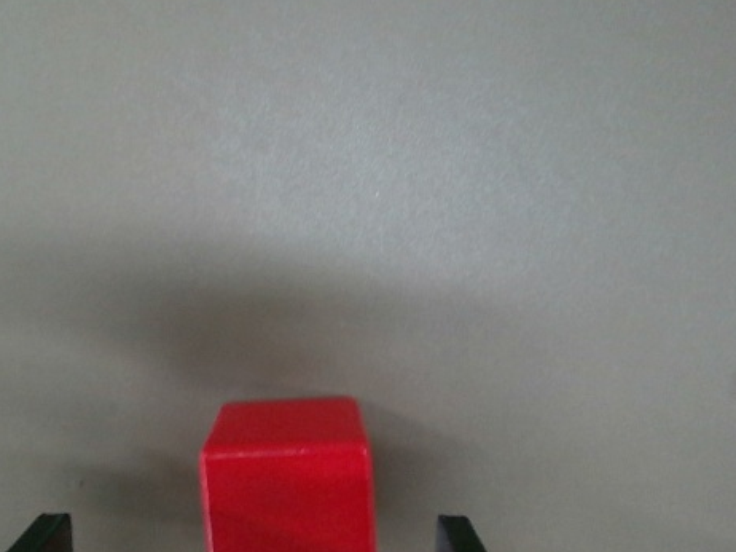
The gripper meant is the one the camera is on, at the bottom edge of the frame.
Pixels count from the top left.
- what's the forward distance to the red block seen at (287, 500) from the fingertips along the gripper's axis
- 0.014 m
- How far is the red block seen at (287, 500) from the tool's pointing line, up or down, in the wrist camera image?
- 0.002 m up
